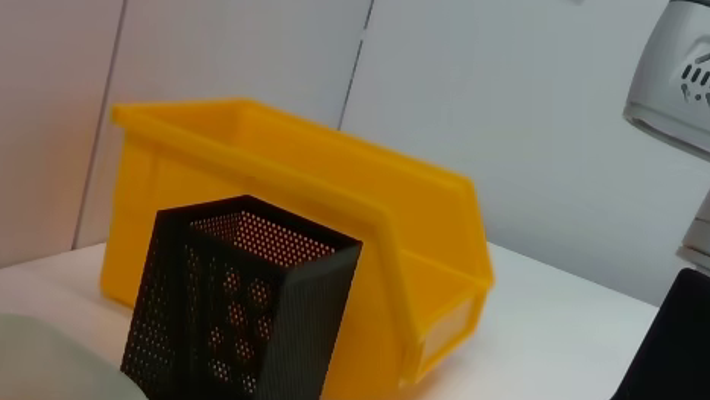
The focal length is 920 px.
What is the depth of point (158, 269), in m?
0.412
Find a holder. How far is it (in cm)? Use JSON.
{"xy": [236, 342], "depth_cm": 40.0}
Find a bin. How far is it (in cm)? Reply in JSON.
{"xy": [397, 245], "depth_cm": 48.8}
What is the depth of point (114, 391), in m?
0.377
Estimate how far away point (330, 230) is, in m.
0.460
